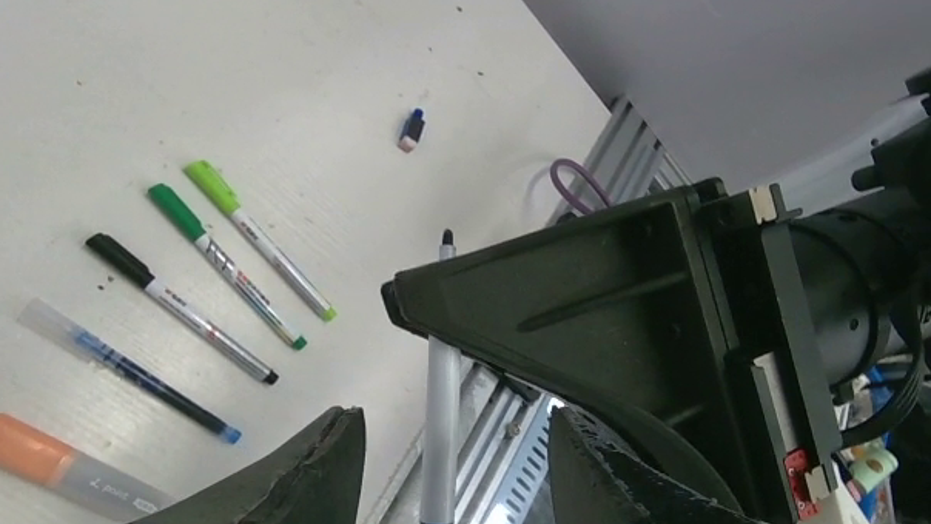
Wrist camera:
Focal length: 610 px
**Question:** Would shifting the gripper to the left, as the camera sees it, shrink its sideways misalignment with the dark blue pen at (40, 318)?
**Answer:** yes

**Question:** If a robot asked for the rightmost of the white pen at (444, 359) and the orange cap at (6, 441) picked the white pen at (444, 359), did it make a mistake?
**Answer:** no

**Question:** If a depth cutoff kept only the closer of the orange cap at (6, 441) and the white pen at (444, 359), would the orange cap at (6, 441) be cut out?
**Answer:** yes

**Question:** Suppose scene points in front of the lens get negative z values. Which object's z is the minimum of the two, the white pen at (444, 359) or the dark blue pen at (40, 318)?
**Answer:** the dark blue pen

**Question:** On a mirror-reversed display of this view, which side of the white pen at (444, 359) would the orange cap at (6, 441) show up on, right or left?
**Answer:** right

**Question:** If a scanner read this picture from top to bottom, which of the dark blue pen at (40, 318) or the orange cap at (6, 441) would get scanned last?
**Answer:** the orange cap

